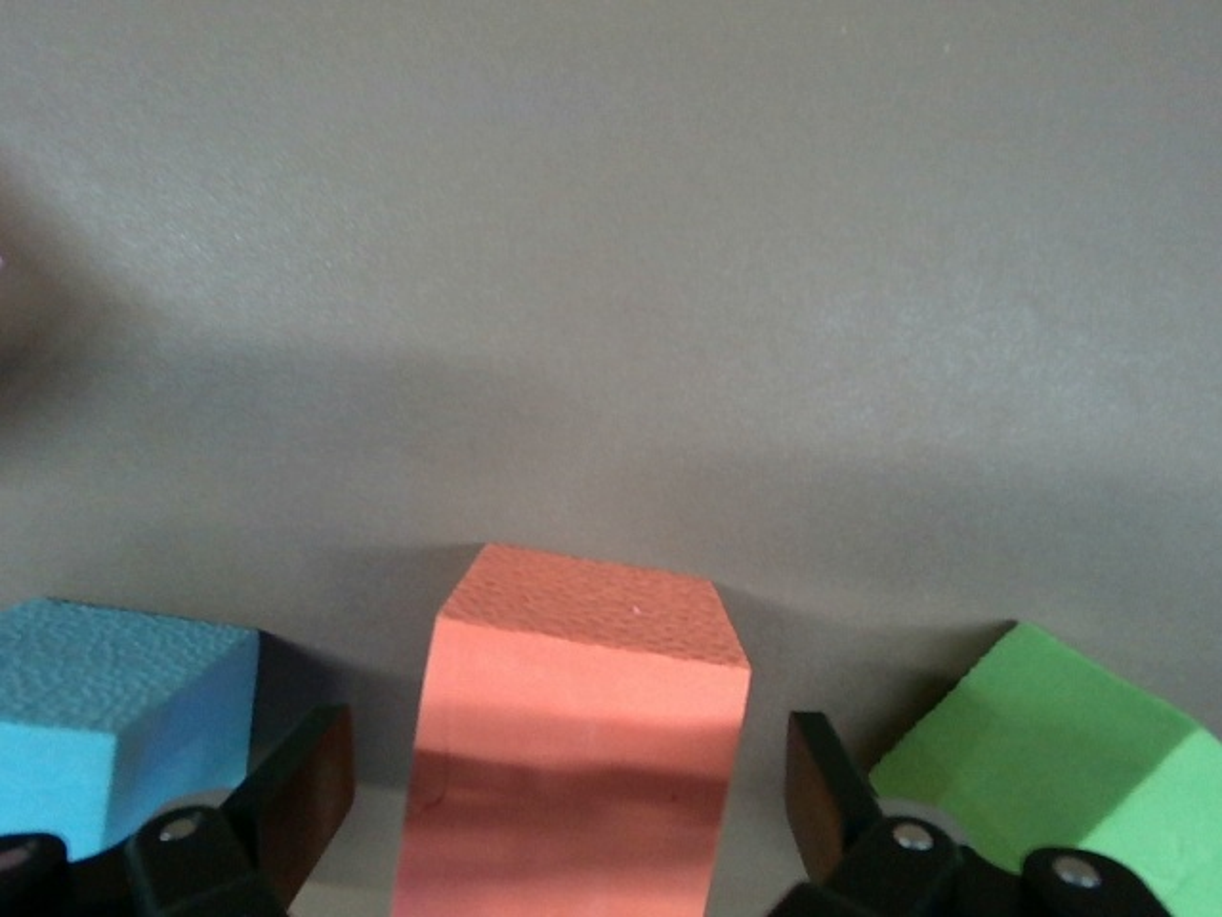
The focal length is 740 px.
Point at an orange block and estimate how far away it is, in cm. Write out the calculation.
Position in the image: (583, 702)
Edge pixels: (419, 725), (728, 775)
Size in pixels = sqrt((728 - 419)^2 + (775 - 725)^2) = 313 px
Real size ≈ 5.8 cm
Depth = focal length * real size / size in pixels = 740 * 5.8 / 313 = 13.7 cm
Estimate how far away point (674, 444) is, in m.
0.188
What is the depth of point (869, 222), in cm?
18.2
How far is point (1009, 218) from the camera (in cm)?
18.2
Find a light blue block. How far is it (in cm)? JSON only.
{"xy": [125, 705], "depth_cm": 14.9}
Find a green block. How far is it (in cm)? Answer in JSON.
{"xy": [1045, 753], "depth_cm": 16.2}
